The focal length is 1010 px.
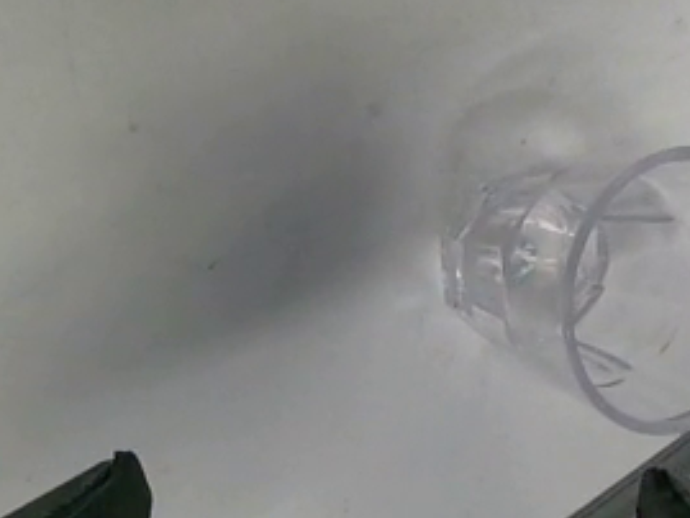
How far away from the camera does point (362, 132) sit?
0.260 metres

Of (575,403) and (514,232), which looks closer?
(514,232)

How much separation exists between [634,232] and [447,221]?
0.165ft

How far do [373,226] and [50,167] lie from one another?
8.0 centimetres

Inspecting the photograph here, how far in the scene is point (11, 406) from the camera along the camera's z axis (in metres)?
0.234

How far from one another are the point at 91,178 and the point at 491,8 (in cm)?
11.3

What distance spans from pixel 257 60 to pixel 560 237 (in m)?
0.095

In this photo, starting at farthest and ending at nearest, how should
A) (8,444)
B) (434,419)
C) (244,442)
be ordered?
(434,419)
(244,442)
(8,444)

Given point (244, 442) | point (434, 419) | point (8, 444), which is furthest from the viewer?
point (434, 419)

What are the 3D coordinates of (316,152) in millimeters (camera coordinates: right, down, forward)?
(-7, -26, 256)

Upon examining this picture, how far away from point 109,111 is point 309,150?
0.160ft

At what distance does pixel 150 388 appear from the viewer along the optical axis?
246 mm

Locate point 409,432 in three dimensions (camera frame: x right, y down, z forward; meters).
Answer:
(0.018, 0.048, 0.275)

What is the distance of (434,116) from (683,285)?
7.8 centimetres

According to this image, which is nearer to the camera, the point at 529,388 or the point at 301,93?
the point at 301,93

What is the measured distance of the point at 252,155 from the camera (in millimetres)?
250

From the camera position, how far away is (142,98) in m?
0.239

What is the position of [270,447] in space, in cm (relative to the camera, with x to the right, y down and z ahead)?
(-1.9, 4.9, 25.9)

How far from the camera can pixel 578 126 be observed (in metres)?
0.285

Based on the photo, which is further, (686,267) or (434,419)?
(434,419)

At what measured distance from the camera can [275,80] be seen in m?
0.250

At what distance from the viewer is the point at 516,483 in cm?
29.0

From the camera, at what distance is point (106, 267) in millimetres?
239
